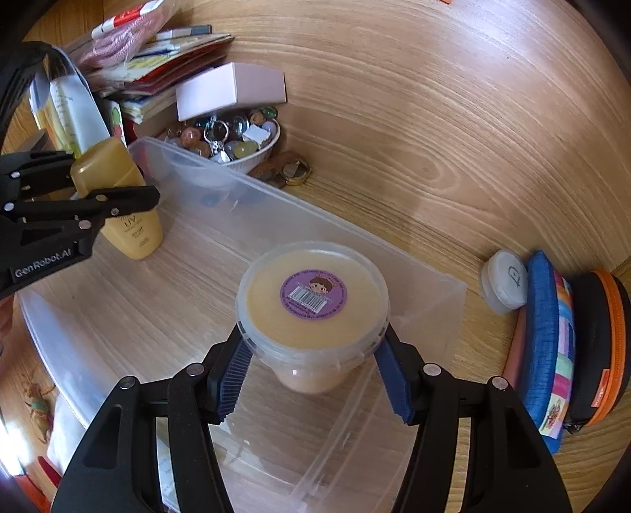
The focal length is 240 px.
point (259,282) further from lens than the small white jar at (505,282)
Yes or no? no
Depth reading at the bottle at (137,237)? 6.0 inches
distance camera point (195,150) 6.6 inches
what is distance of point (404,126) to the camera 6.8 inches
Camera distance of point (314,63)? 6.2 inches
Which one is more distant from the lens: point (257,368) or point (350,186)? point (350,186)
